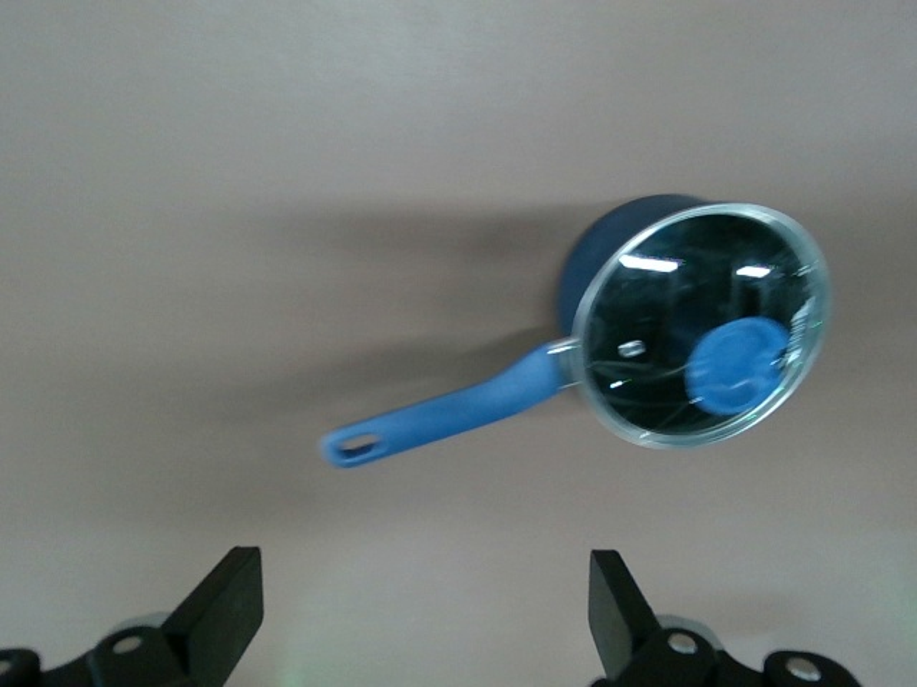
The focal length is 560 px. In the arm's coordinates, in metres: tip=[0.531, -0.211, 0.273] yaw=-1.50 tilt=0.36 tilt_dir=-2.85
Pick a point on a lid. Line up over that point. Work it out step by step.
Lid: at (698, 328)
Spot straight below the gripper: (417, 276)
Error right in the picture ≈ 0.175 m
Error up in the picture ≈ -0.012 m
Picture right, in the arm's axes = (cos(yaw), sin(yaw)) = (cos(-1.50), sin(-1.50)) = (0.071, -0.997)
Picture up, in the arm's axes = (-sin(yaw), cos(yaw)) = (0.997, 0.071)
Move = error right · picture right + error up · picture up = 0.175 · (0.071, -0.997) + (-0.012) · (0.997, 0.071) = (0.000, -0.175) m
Target = tip + move = (0.531, -0.211) + (0.000, -0.175) = (0.531, -0.386) m
Distance to move = √(0.000² + (-0.175)²) = 0.175 m
Lined up already (within 0.02 m)? 0.175 ≥ 0.02, so no
